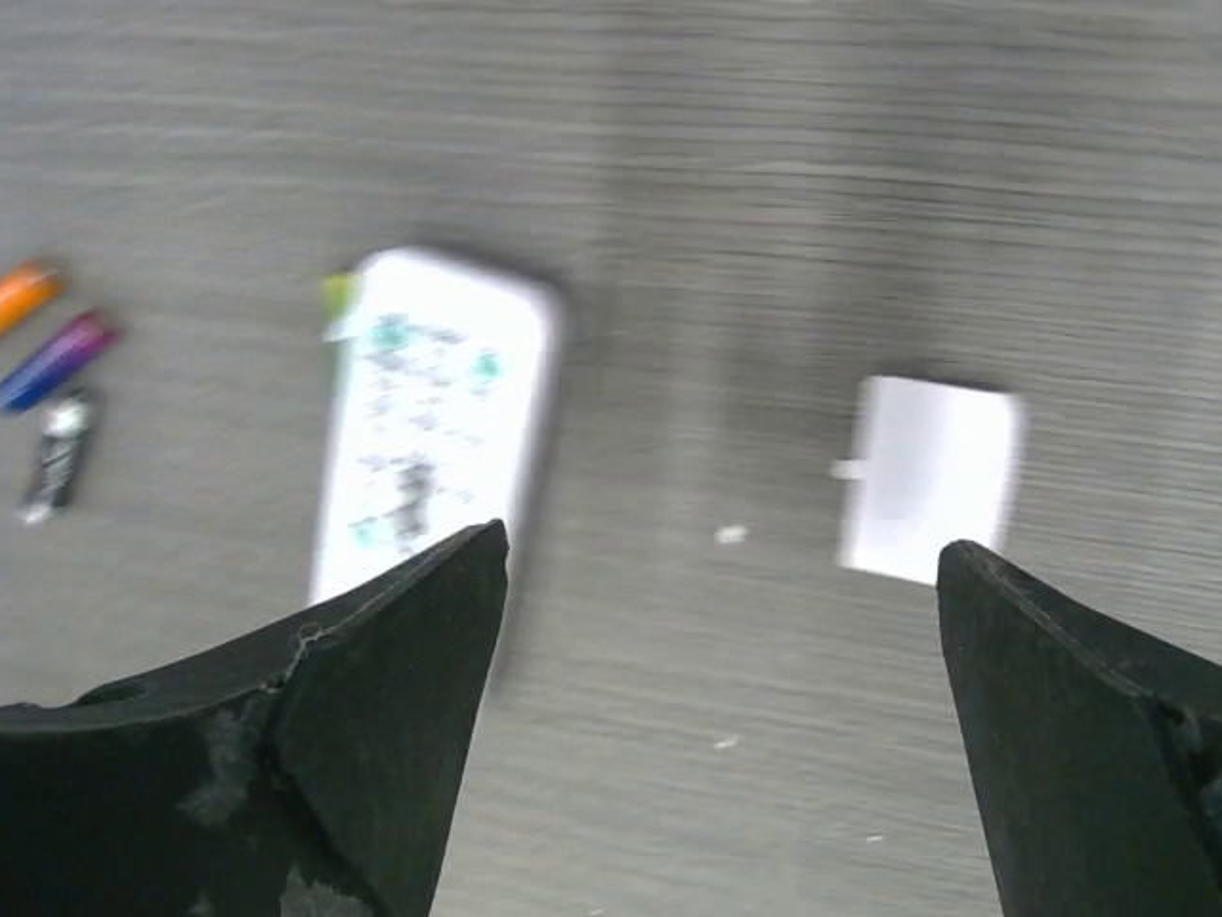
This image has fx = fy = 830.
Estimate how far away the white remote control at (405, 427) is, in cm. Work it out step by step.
Physical size ≈ 5.2 cm
Endpoints: (332, 421), (536, 439)
Size in pixels = sqrt((536 - 332)^2 + (439 - 421)^2) = 205 px
Depth = focal length * physical size / size in pixels = 830 * 5.2 / 205 = 21.1 cm
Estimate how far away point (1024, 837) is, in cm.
10.4
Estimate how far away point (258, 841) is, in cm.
7.3
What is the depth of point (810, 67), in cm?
18.3
